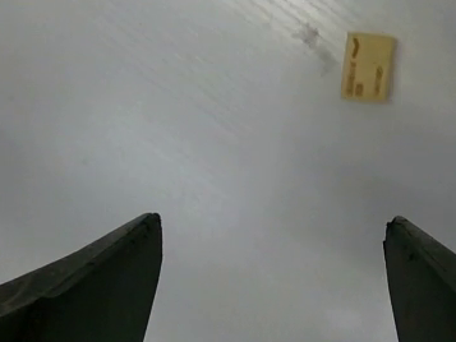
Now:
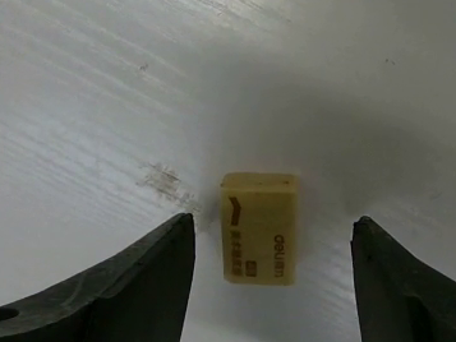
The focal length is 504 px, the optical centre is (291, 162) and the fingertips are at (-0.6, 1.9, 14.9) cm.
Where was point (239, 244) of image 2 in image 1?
[354, 71]
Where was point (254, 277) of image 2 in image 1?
[360, 96]
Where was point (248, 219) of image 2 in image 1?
[362, 54]
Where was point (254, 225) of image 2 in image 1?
[365, 58]
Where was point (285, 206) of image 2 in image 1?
[386, 47]
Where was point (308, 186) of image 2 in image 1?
[402, 46]
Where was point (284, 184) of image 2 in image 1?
[386, 37]
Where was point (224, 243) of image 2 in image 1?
[344, 72]
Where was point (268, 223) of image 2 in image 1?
[375, 57]
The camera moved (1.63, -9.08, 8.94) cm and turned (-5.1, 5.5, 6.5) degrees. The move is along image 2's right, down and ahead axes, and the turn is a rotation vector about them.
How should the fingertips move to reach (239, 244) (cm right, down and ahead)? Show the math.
In image 1: (354, 71)
Lens distortion: small
Corrected for the turn = (354, 71) rotated by (5.1, -5.5, -6.5) degrees = (293, 21)
Shift in y = 21 − 244 = -223 px
Pixels from centre = 21 − 162 = -141 px
Depth = (focal length × move down − pixels from centre × move ahead) ÷ shift = (504 × (-9.08) − (-141) × 8.94) ÷ (-223) = (-4576.32 − (-1260.54)) ÷ (-223) = -3315.78 ÷ (-223) = 14.9 cm
Right of the camera = (x − centre x) × depth ÷ focal length = (239 − 291) × 14.9 ÷ 504 = -1.5 cm
Down from the camera = (y − centre y) × depth ÷ focal length = (244 − 162) × 14.9 ÷ 504 = 2.4 cm
Offset = (right, down, depth) − fingertips = (-1.5, 2.4, 14.9) − (-0.6, 1.9, 14.9) = (-0.9, 0.5, 0.0) cm
Between the fingers? yes
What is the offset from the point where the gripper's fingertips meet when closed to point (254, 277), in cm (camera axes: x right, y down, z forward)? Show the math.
In image 1: (360, 96)
Lens distortion: small
Corrected for the turn = (360, 96) rotated by (5.1, -5.5, -6.5) degrees = (301, 46)
Shift in y = 46 − 277 = -231 px
Pixels from centre = 46 − 162 = -116 px
Depth = (focal length × move down − pixels from centre × move ahead) ÷ shift = (504 × (-9.08) − (-116) × 8.94) ÷ (-231) = (-4576.32 − (-1037.04)) ÷ (-231) = -3539.28 ÷ (-231) = 15.3 cm
Right of the camera = (x − centre x) × depth ÷ focal length = (254 − 291) × 15.3 ÷ 504 = -1.1 cm
Down from the camera = (y − centre y) × depth ÷ focal length = (277 − 162) × 15.3 ÷ 504 = 3.5 cm
Offset = (right, down, depth) − fingertips = (-1.1, 3.5, 15.3) − (-0.6, 1.9, 14.9) = (-0.5, 1.6, 0.4) cm
Between the fingers? maybe
